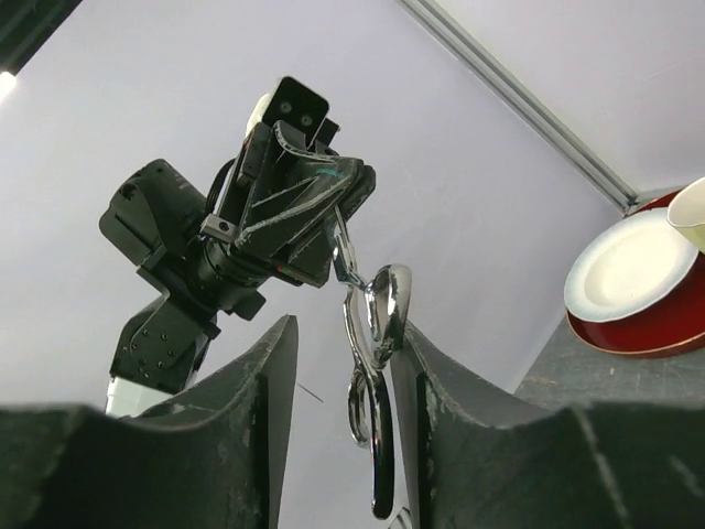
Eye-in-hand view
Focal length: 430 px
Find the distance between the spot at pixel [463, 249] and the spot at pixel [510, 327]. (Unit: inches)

6.9 inches

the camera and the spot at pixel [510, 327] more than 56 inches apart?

No

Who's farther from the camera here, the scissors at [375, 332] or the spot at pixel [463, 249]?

The spot at pixel [463, 249]

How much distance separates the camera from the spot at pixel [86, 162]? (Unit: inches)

25.5 inches

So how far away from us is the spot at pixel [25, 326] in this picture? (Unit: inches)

24.9 inches

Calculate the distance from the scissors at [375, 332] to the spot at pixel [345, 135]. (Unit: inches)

25.9 inches

